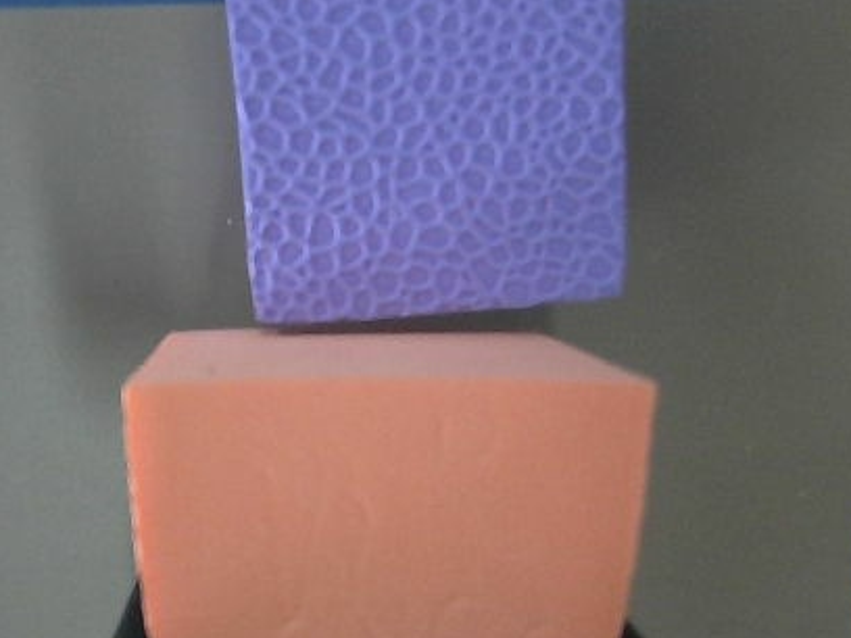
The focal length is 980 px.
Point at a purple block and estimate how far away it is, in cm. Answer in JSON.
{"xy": [434, 113], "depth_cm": 14.5}
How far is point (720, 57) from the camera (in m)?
0.20
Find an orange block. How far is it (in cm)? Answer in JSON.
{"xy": [395, 572], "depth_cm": 11.9}
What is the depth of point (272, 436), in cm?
11.6
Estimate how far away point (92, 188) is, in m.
0.21
